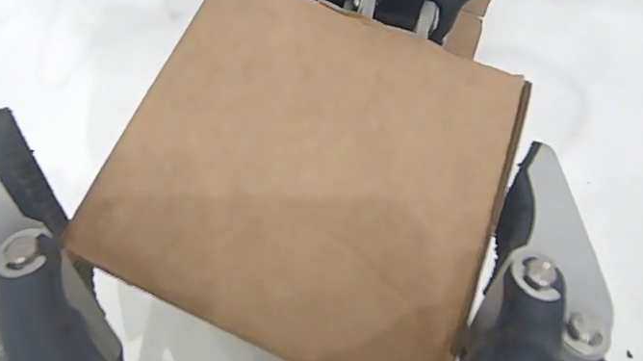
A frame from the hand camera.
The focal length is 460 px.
The true width of the carton at [299, 193] is 3.1 in.
The camera sees the carton at [299, 193] at a depth of 3.8 in.
